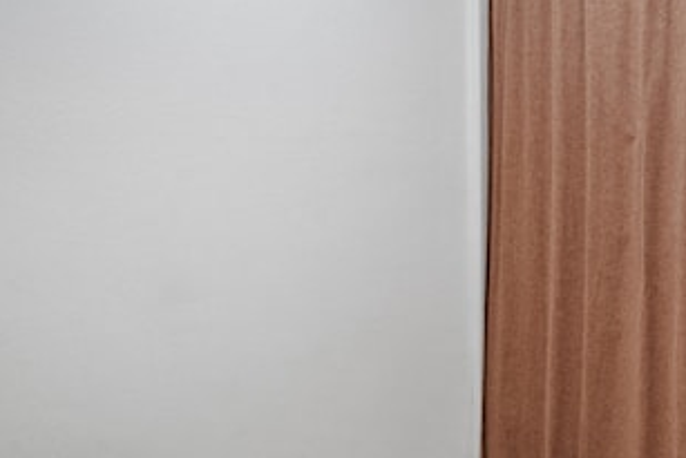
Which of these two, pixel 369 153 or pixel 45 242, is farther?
pixel 369 153

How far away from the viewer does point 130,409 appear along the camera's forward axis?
1.79 m

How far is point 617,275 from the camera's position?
1.75 metres

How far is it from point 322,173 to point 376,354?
562 millimetres

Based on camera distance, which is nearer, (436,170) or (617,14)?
(617,14)

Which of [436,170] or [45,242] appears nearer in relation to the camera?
[45,242]

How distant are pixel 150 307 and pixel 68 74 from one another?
1.89 feet

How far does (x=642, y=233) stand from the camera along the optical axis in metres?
1.65

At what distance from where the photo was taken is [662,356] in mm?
1639

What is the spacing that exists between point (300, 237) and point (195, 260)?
0.29 metres

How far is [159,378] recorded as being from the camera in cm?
182

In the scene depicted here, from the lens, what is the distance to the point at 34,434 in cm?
170

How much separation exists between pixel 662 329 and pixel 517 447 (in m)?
0.69

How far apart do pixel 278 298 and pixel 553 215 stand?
0.79 metres

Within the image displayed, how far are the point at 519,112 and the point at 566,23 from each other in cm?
30

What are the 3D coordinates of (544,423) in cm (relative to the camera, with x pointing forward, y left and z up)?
(201, -58, -55)

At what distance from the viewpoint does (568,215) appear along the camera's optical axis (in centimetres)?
189

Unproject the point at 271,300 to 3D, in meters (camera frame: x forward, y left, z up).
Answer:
(1.93, 0.18, -0.18)

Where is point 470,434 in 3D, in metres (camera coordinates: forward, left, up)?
(2.31, -0.42, -0.66)

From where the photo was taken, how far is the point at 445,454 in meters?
2.26

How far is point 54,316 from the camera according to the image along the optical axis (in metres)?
1.70
